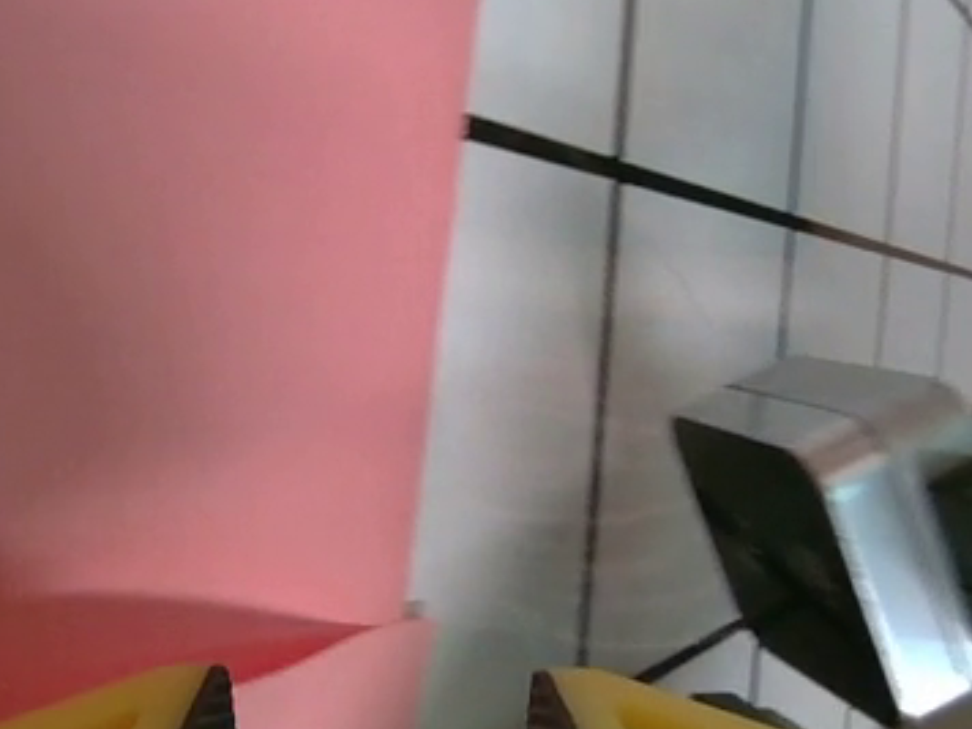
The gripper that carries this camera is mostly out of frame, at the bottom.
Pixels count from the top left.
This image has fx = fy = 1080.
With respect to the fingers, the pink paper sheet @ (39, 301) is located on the left.
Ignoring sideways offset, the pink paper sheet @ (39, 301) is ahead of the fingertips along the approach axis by 2.4 centimeters.
